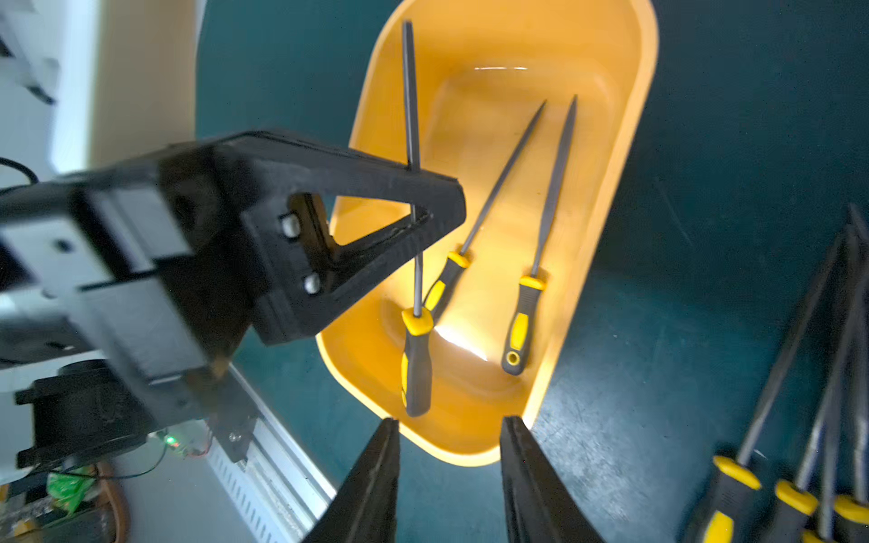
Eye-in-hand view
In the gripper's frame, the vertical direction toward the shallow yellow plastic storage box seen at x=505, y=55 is up.
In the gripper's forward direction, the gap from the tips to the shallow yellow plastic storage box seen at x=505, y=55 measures 0.207 m.
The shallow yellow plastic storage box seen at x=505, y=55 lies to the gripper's right.
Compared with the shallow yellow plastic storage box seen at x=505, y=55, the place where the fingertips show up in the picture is lower.
